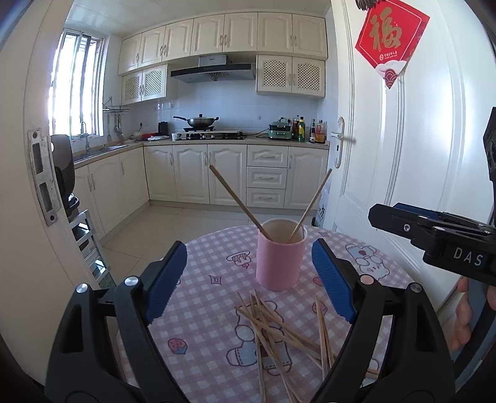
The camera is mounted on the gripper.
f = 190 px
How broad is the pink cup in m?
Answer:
0.074
